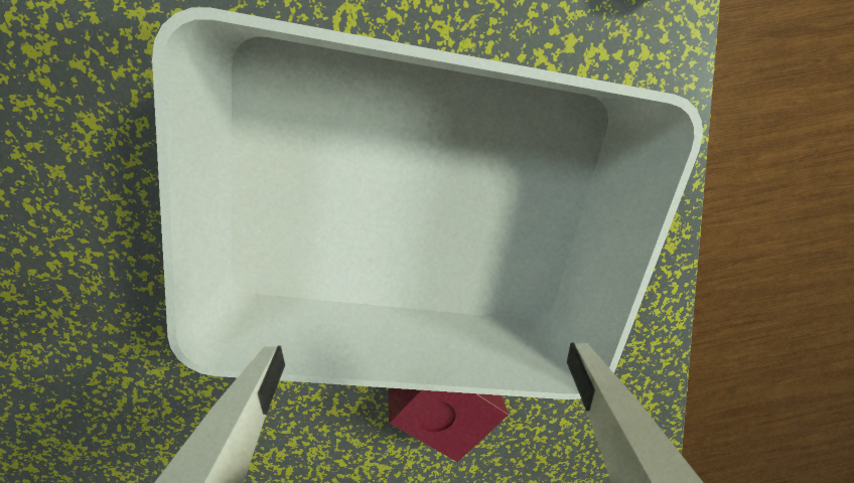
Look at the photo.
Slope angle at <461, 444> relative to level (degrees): 0
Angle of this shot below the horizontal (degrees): 68
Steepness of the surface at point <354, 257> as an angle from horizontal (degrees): 0
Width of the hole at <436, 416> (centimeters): 3
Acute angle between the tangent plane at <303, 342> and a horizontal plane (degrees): 90
